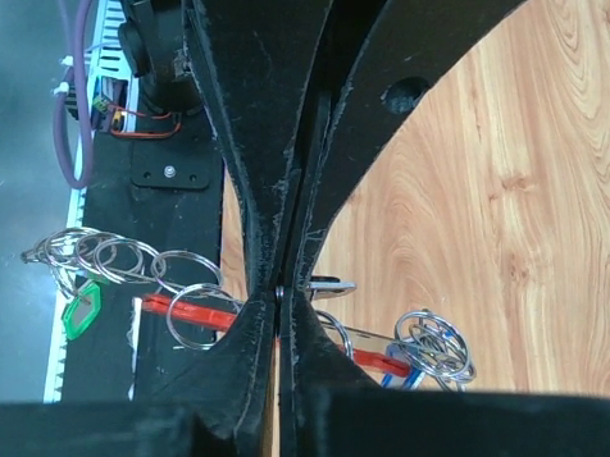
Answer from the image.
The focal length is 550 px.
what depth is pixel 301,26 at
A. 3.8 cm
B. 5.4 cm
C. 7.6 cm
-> C.
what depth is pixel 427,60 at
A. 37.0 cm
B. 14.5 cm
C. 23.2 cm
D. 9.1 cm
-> D.
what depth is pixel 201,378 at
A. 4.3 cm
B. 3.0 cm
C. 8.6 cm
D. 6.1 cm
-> C.
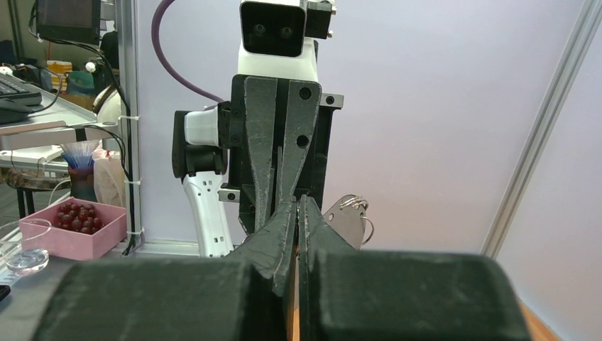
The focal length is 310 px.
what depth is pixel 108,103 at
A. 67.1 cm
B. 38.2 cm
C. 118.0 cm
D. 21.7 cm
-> A.
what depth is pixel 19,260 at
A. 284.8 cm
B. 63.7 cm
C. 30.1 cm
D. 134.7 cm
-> B.
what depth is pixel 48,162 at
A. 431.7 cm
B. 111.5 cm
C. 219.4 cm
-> B.
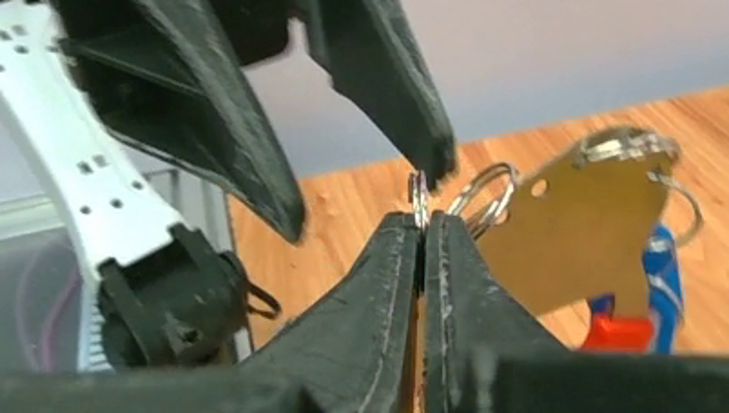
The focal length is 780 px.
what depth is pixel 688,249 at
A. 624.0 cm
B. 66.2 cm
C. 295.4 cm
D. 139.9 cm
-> B.
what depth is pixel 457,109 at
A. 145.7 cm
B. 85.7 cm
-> B.
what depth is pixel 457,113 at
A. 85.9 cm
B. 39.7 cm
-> A.
